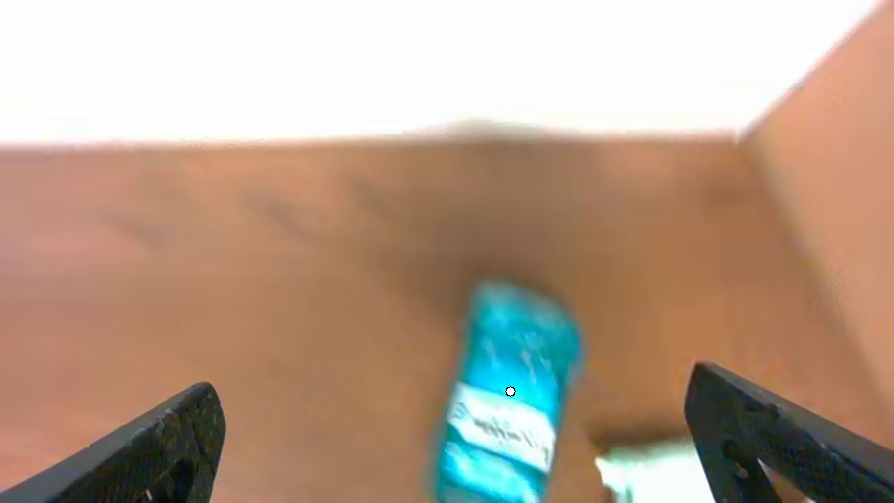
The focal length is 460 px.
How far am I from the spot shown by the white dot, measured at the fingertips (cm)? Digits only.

20.6

